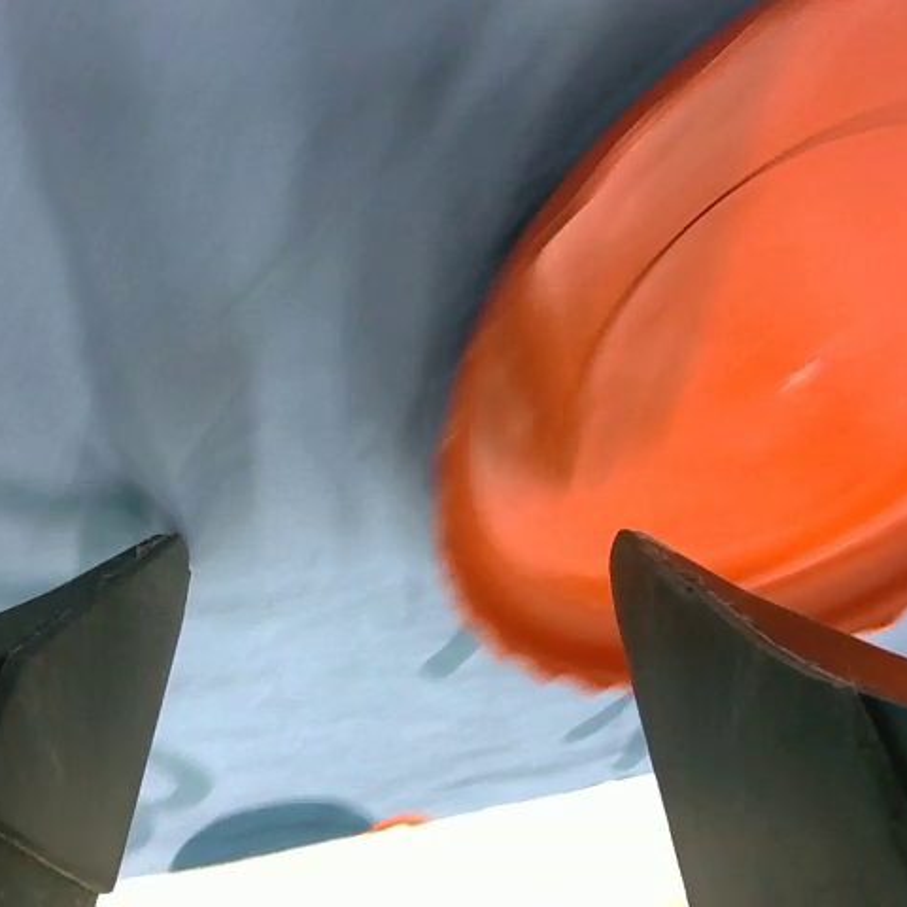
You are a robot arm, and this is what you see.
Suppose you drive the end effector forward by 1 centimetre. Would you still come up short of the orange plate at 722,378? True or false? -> true
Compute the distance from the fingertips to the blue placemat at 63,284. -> roughly 7.8 centimetres
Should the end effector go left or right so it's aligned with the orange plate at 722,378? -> right
